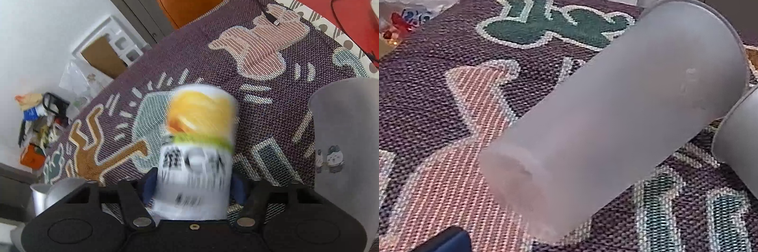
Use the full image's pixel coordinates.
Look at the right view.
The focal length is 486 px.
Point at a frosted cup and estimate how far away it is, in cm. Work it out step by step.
Pixel: (617, 118)
Endpoints: (577, 70), (658, 165)
Size in pixels = sqrt((658 - 577)**2 + (165 - 70)**2) = 125 px
Actual size ~ 6.4 cm
Depth = focal length * actual size / size in pixels = 486 * 6.4 / 125 = 24.9 cm
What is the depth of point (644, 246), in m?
0.231
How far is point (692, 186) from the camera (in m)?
0.270
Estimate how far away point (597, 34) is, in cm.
37.9
